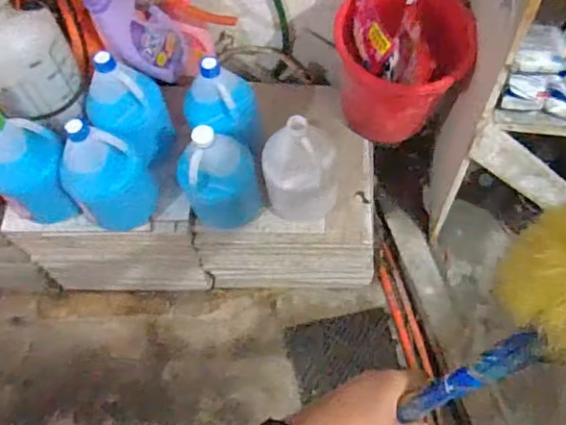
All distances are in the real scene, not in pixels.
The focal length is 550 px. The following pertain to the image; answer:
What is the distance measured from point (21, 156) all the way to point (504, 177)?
974 mm

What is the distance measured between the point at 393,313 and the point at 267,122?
62.1 centimetres

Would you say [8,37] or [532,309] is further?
[8,37]

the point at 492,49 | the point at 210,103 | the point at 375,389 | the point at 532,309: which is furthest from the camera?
the point at 210,103

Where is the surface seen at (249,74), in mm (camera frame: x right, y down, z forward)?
(-89, -372, 1474)

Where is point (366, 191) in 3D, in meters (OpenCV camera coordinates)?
(0.198, -0.049, 1.279)

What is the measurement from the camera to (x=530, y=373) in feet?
4.32

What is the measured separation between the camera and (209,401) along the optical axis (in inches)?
57.22

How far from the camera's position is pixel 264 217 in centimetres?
123.4

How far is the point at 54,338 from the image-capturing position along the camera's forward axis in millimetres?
1528

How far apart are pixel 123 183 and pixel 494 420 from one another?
0.99 m

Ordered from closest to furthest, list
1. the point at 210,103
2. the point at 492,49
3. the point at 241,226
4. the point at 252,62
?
1. the point at 492,49
2. the point at 210,103
3. the point at 241,226
4. the point at 252,62

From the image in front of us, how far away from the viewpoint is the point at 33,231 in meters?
1.28

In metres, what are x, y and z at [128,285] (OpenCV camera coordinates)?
(-0.425, 0.200, 1.558)

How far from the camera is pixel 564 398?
1294 millimetres

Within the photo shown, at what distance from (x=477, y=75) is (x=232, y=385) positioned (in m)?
0.98

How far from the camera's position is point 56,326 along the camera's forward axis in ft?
5.04

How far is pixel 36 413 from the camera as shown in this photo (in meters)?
1.47

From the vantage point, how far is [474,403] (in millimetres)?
1289

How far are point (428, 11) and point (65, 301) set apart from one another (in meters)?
1.19

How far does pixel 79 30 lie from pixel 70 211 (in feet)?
1.22

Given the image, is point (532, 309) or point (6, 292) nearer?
point (532, 309)

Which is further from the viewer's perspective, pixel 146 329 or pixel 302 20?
pixel 146 329
